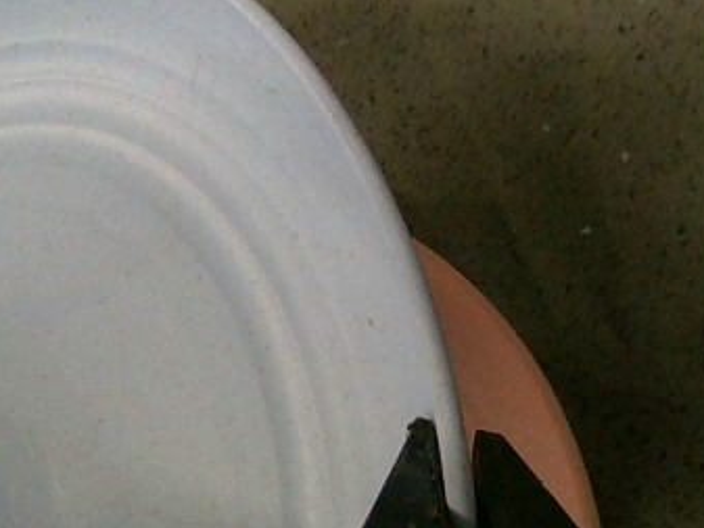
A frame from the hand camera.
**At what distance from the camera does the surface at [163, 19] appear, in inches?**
It's about 5.4in away.

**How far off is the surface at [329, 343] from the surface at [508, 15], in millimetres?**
About 187mm apart.

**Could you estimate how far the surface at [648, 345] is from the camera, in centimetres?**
Its depth is about 21.4cm.

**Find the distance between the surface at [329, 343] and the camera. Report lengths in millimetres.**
Maybe 125mm.

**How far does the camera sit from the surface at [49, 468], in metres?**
Around 0.143m.

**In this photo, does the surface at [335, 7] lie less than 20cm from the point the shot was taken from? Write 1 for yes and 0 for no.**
0

